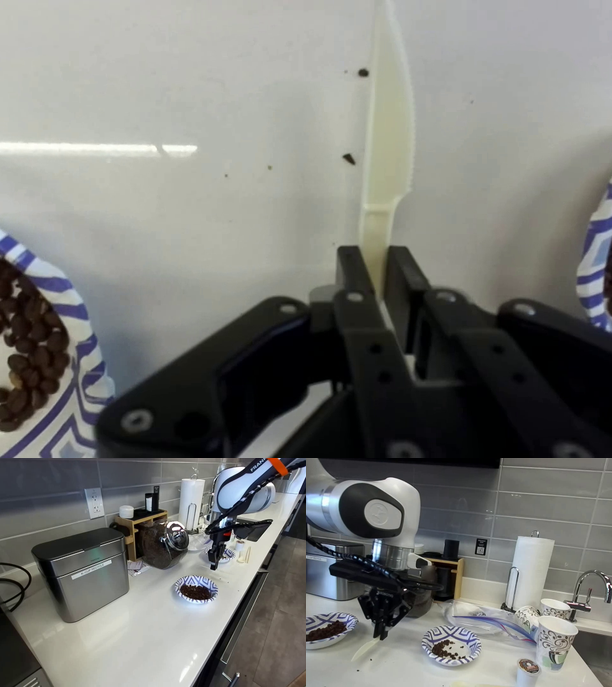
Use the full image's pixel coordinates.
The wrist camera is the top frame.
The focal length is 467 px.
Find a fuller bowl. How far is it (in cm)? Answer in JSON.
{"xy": [604, 236], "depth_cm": 17.3}
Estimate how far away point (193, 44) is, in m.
0.18
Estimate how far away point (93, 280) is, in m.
0.20
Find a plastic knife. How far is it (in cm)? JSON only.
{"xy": [389, 134], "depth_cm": 15.5}
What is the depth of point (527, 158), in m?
0.20
